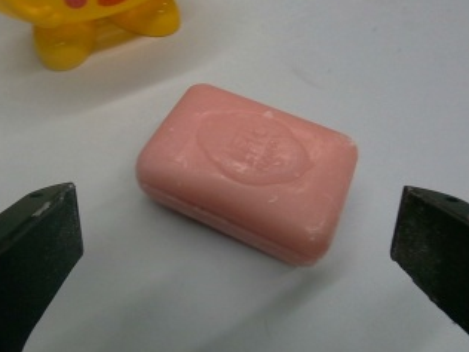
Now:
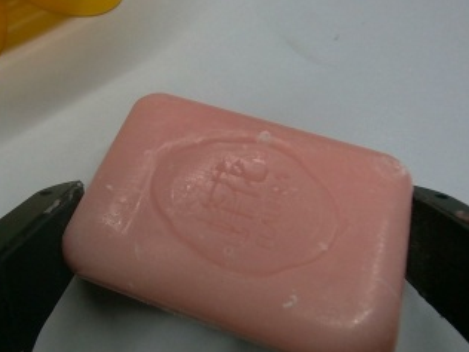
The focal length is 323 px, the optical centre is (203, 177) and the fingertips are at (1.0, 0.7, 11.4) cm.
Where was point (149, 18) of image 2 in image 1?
[196, 43]
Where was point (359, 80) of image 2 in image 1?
[341, 100]
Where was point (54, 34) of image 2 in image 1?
[128, 46]
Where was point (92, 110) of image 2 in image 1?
[152, 97]
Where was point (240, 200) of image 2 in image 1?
[250, 145]
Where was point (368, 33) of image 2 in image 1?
[352, 71]
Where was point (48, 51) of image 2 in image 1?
[123, 56]
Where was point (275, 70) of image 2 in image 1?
[282, 87]
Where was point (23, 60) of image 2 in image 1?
[105, 60]
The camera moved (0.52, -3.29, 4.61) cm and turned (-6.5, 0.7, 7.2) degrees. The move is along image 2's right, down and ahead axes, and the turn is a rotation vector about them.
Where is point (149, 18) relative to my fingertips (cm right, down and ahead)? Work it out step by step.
Same point in image 1: (196, 43)
Lens distortion: small
With the camera's turn undone = (196, 43) rotated by (6.5, -0.7, -7.2) degrees = (171, 0)
Parallax in x = 171 - 149 = 22 px
Pixels from centre = 171 - 203 = -32 px
Depth = (focal length · move right - pixels from centre · move ahead) / parallax = (323 · 0.52 - (-32) · 4.61) / 22 = (167.96 - (-147.52)) / 22 = 315.48 / 22 = 14.3 cm
Right of the camera = (x - centre x) · depth / focal length = (149 - 203) · 14.3 / 323 = -2.4 cm
Down from the camera = (y - centre y) · depth / focal length = (18 - 177) · 14.3 / 323 = -7.0 cm
From the fingertips = (right, down, depth) - fingertips = (-2.4, -7.0, 14.3) - (1.0, 0.7, 11.4) = (-3.4, -7.7, 2.9) cm
Between the fingers? no
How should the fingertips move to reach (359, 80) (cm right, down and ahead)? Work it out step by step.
Same point in image 1: (341, 100)
Lens distortion: small
With the camera's turn undone = (341, 100) rotated by (6.5, -0.7, -7.2) degrees = (328, 43)
Parallax in y = 43 - 80 = -37 px
Pixels from centre = 43 - 177 = -134 px
Depth = (focal length · move down - pixels from centre · move ahead) / parallax = (323 · (-3.29) - (-134) · 4.61) / (-37) = (-1062.67 - (-617.74)) / (-37) = -444.93 / (-37) = 12.0 cm
Right of the camera = (x - centre x) · depth / focal length = (359 - 203) · 12.0 / 323 = 5.8 cm
Down from the camera = (y - centre y) · depth / focal length = (80 - 177) · 12.0 / 323 = -3.6 cm
From the fingertips = (right, down, depth) - fingertips = (5.8, -3.6, 12.0) - (1.0, 0.7, 11.4) = (4.8, -4.3, 0.6) cm
Between the fingers? no
